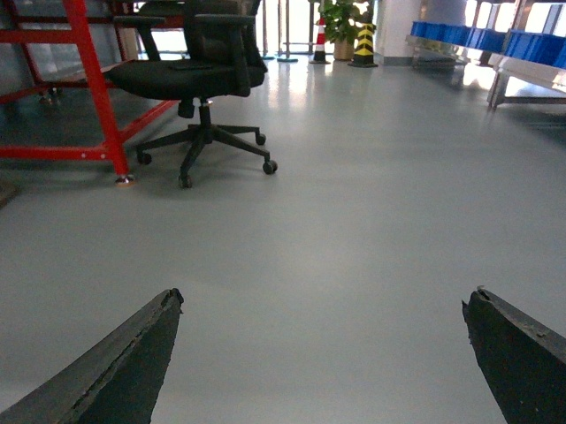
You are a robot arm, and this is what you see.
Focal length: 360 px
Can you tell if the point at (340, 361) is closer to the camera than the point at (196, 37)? yes
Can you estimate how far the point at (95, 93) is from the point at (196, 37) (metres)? ~0.59 m
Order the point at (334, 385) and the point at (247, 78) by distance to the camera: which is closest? the point at (334, 385)
